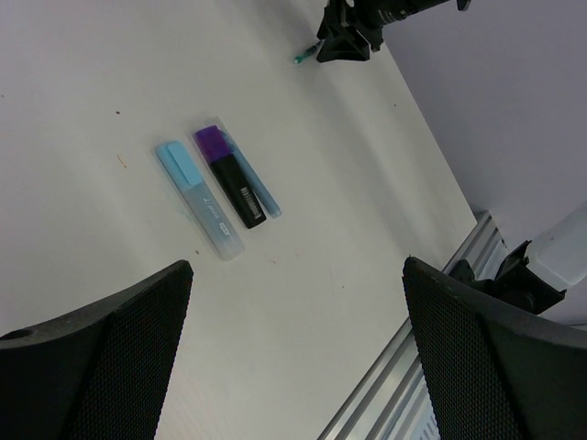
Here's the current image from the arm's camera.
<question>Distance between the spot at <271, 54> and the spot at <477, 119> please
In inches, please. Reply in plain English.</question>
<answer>Best guess: 17.9 inches.</answer>
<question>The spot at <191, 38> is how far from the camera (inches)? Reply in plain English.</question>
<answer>About 15.0 inches from the camera.</answer>
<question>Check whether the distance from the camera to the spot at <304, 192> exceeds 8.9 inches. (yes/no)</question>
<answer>yes</answer>
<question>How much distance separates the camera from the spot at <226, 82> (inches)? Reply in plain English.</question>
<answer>Somewhere near 15.6 inches.</answer>
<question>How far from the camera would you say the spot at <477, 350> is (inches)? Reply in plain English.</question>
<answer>Estimated at 3.4 inches.</answer>
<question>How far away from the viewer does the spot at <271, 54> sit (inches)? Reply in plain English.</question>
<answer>Around 18.2 inches.</answer>
